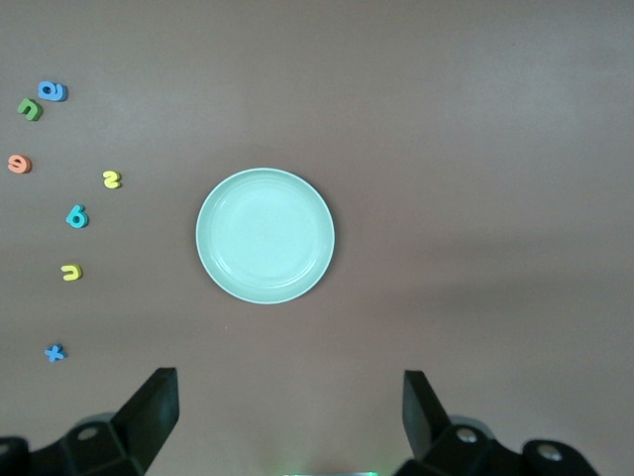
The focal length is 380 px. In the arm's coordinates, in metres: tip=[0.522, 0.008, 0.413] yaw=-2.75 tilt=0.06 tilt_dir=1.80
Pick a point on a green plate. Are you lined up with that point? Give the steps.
Green plate: at (265, 235)
Spot straight below the gripper: (312, 232)
Gap right in the image ~ -0.068 m
Gap up in the image ~ -0.004 m
Image right, in the arm's axes = (cos(yaw), sin(yaw)) = (cos(-2.75), sin(-2.75)) = (-0.924, -0.382)
Image up, in the arm's axes = (-sin(yaw), cos(yaw)) = (0.382, -0.924)
Move = gap right * image right + gap up * image up = -0.068 * (-0.924, -0.382) + (-0.004) * (0.382, -0.924) = (0.061, 0.030) m
New position = tip + move = (0.522, 0.008) + (0.061, 0.030) = (0.583, 0.038) m
Distance to move = sqrt(0.061**2 + 0.030**2) = 0.068 m
Lined up (within 0.02 m)? 0.068 >= 0.02, so no
